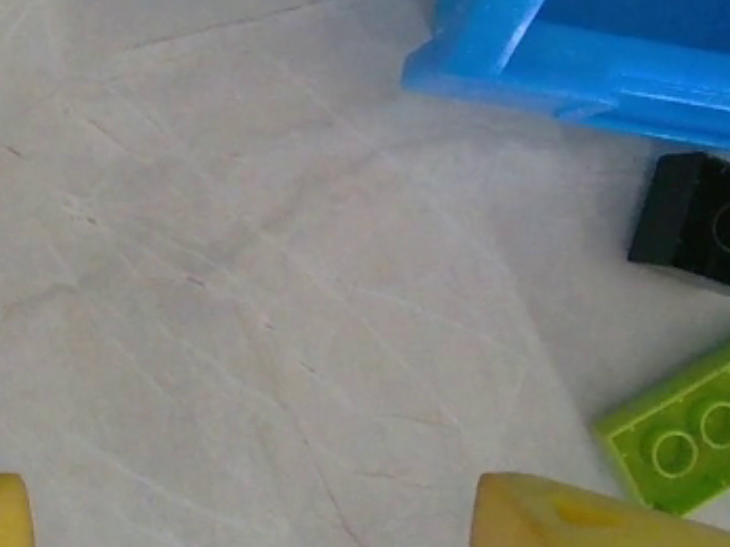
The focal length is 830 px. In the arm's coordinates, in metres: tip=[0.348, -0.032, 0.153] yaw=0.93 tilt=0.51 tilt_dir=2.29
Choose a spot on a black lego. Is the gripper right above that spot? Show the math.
Black lego: at (720, 224)
Where the gripper would land: (190, 359)
Offset right in the picture ≈ 0.139 m
Offset up in the picture ≈ 0.035 m
Picture right, in the arm's axes = (cos(yaw), sin(yaw)) = (cos(0.93), sin(0.93)) = (0.598, 0.802)
Picture up, in the arm's axes = (-sin(yaw), cos(yaw)) = (-0.802, 0.598)
Move = offset right × picture right + offset up × picture up = 0.139 × (0.598, 0.802) + 0.035 × (-0.802, 0.598) = (0.055, 0.132) m
Goal = tip + move = (0.348, -0.032) + (0.055, 0.132) = (0.403, 0.100) m
Distance to move = √(0.055² + 0.132²) = 0.143 m
Lined up (within 0.02 m)? 0.143 ≥ 0.02, so no
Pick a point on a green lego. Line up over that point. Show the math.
Green lego: at (720, 417)
Where the gripper would land: (190, 359)
Offset right in the picture ≈ 0.149 m
Offset up in the picture ≈ -0.020 m
Picture right, in the arm's axes = (cos(yaw), sin(yaw)) = (cos(0.93), sin(0.93)) = (0.598, 0.802)
Picture up, in the arm's axes = (-sin(yaw), cos(yaw)) = (-0.802, 0.598)
Move = offset right × picture right + offset up × picture up = 0.149 × (0.598, 0.802) + (-0.020) × (-0.802, 0.598) = (0.105, 0.108) m
Goal = tip + move = (0.348, -0.032) + (0.105, 0.108) = (0.453, 0.076) m
Distance to move = √(0.105² + 0.108²) = 0.151 m
Lined up before moving (within 0.02 m)? 0.151 ≥ 0.02, so no
